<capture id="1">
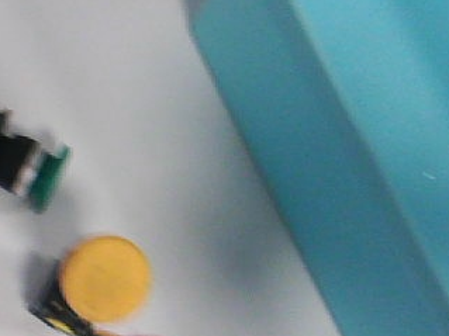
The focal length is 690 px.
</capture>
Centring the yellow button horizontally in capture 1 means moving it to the right.
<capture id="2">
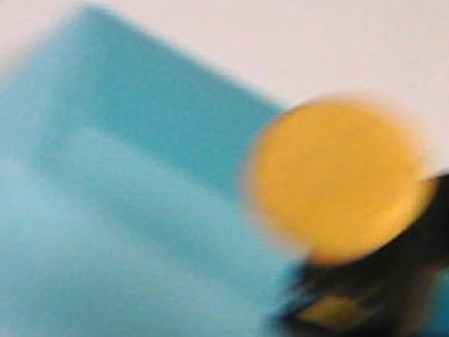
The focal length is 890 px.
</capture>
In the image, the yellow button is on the right.
